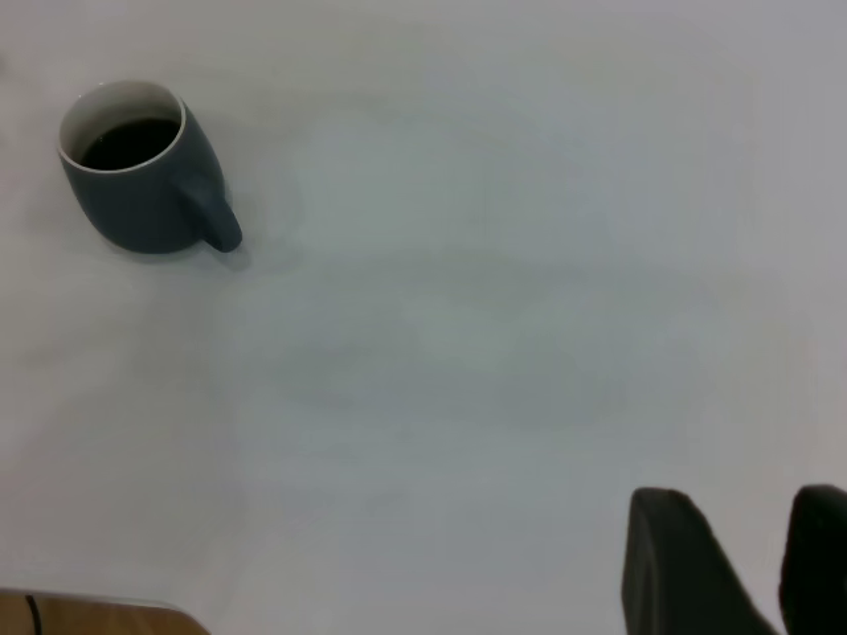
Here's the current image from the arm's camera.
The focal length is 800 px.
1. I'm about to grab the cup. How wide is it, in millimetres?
95 mm
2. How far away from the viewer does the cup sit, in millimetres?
529 mm
